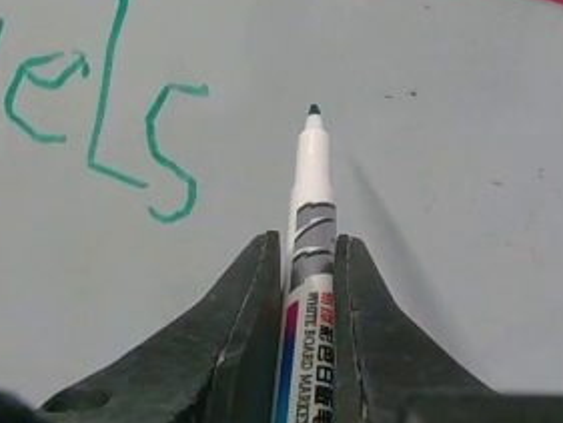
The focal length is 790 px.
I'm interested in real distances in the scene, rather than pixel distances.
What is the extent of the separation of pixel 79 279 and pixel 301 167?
0.381 feet

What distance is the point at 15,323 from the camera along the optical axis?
27.3cm

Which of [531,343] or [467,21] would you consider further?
[531,343]

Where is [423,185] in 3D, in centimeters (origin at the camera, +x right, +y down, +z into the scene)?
(4.0, -0.7, 22.1)

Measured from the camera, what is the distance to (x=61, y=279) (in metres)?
0.26

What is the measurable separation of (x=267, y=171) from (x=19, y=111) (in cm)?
7.9

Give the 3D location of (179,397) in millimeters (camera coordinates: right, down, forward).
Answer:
(-10, 18, 81)

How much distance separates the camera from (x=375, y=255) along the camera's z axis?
23.3 cm

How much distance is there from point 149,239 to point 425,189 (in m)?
0.09

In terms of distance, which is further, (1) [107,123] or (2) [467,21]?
(1) [107,123]

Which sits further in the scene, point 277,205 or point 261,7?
point 277,205

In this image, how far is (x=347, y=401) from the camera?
0.09m

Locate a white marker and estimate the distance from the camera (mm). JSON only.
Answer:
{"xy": [305, 327], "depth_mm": 128}

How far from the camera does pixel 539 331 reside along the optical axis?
0.23 meters

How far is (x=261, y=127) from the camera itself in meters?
0.23

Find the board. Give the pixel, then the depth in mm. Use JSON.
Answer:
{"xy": [521, 169], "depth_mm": 212}

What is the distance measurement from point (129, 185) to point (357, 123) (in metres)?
0.07

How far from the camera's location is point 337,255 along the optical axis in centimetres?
14.3

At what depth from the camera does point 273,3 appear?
0.21 m
